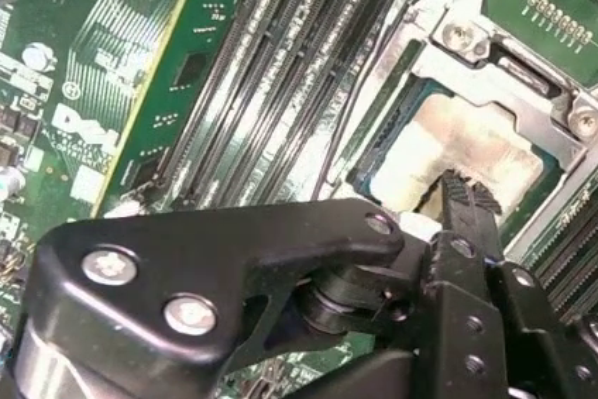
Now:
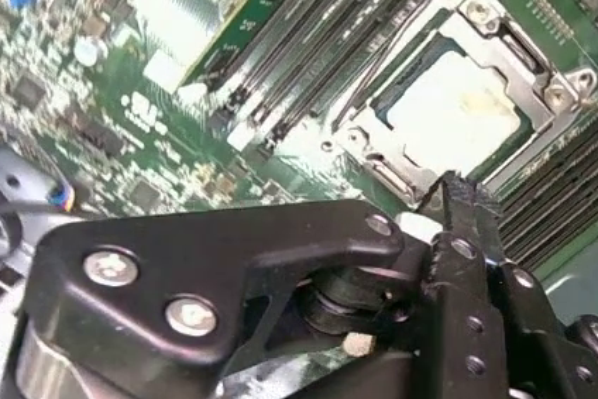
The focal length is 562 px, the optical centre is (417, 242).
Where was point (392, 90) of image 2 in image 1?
[371, 156]
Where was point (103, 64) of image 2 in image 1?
[23, 193]
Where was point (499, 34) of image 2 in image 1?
[493, 59]
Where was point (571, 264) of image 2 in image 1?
out of view
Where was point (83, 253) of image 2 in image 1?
on the gripper
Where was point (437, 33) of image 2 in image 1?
[411, 74]
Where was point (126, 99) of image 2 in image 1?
hidden
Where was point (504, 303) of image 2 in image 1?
on the gripper
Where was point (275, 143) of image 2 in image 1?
hidden
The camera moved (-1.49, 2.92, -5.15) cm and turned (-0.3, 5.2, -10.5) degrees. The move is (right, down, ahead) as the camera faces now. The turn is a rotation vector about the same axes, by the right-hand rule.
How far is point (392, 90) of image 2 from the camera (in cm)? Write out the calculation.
Match in image 1: (371, 156)
Lens distortion: small
With the camera's turn undone = (371, 156) rotated by (0.3, -5.2, 10.5) degrees = (336, 140)
Shift in x = 336 - 392 = -56 px
Pixels from centre = 336 - 417 = -81 px
Depth = (focal length * move right - pixels from centre * move ahead) / shift = (562 * (-1.49) - (-81) * (-5.15)) / (-56) = (-837.38 - 417.15) / (-56) = -1254.53 / (-56) = 22.4 cm
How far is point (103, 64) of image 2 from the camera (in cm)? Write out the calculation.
Match in image 1: (23, 193)
Lens distortion: too large to triangulate
Depth by eye: about 21.9 cm
